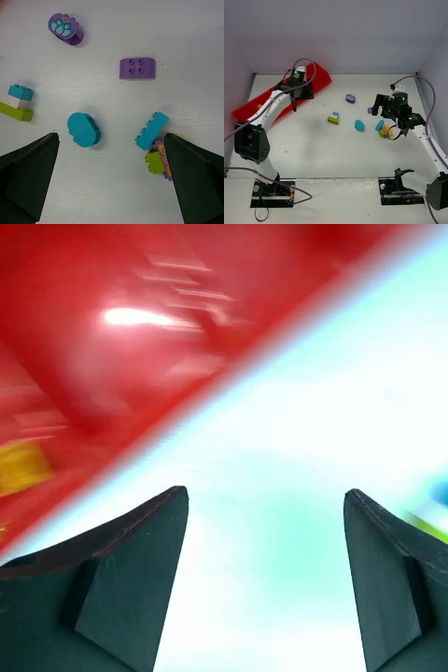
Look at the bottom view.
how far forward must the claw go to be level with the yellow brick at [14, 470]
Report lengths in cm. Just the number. 8.6
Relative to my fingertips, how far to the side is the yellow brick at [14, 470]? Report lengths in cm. 19.9 left
